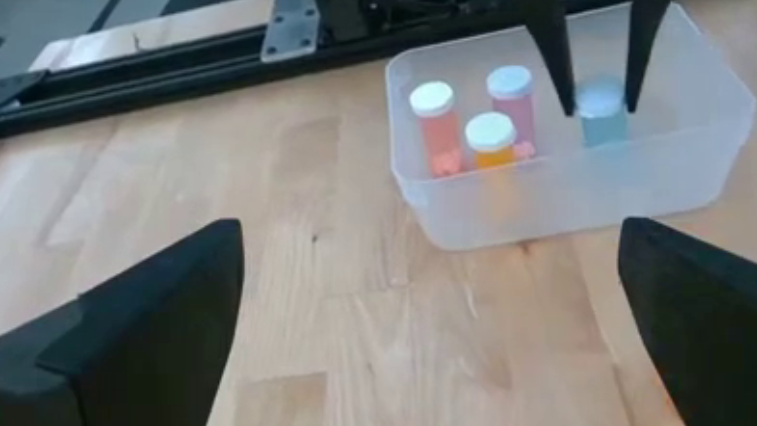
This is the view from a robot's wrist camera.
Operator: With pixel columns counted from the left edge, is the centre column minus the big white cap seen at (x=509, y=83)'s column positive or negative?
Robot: negative
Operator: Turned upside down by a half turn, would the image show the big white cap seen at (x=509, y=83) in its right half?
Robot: no
